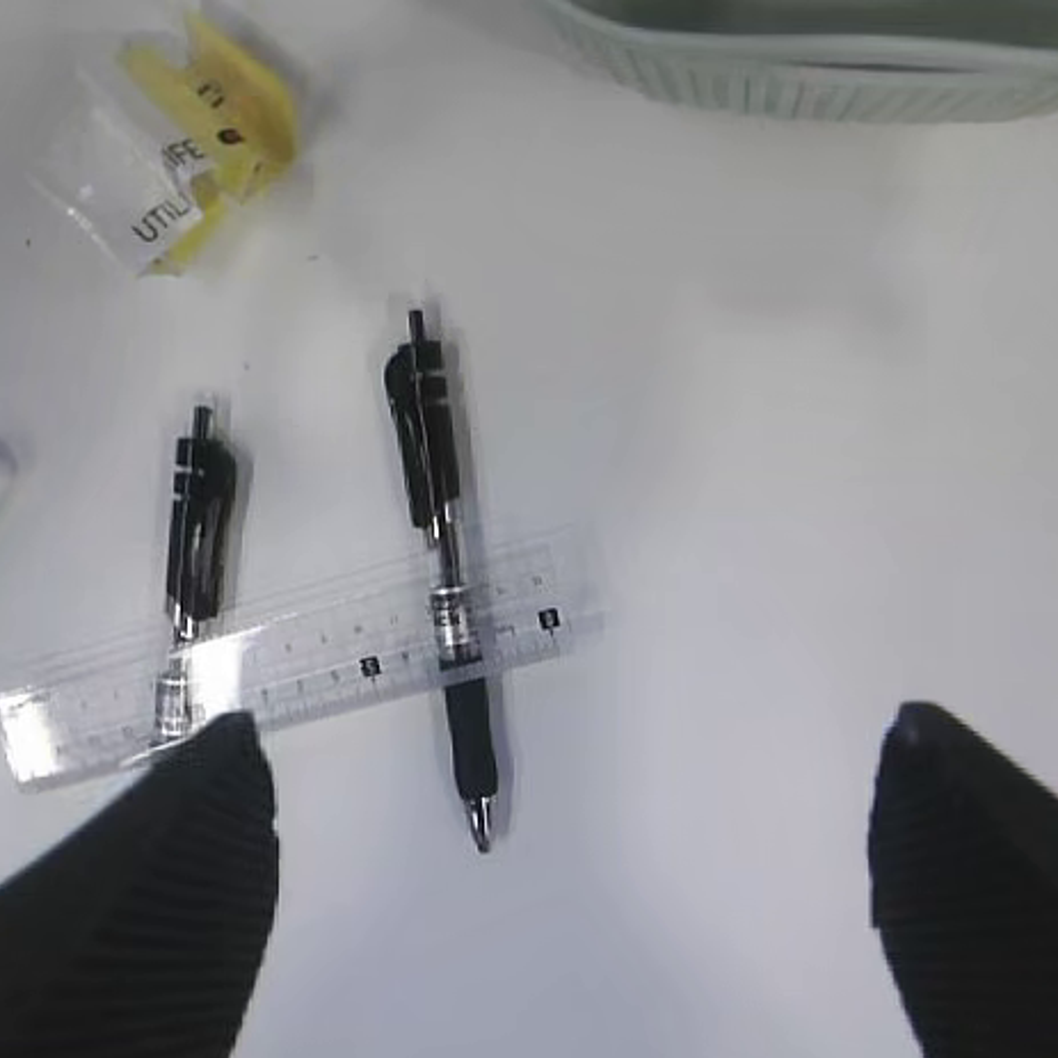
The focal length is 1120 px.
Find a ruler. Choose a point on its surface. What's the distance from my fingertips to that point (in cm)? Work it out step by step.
Where the fingertips would meet: at (564, 741), depth ~ 12.1 cm
Ruler: at (314, 652), depth ~ 30.2 cm
Ahead = object depth - fingertip depth = 30.2 - 12.1 = 18.1 cm
Right of the fingertips ~ -6.9 cm
Down from the fingertips ~ 1.4 cm
Straight-line distance = sqrt(ahead**2 + right**2 + down**2) = sqrt(18.1**2 + (-6.9)**2 + 1.4**2) = 19.4 cm
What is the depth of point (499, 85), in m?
0.295
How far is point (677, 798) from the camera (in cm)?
30.2
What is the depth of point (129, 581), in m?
0.315
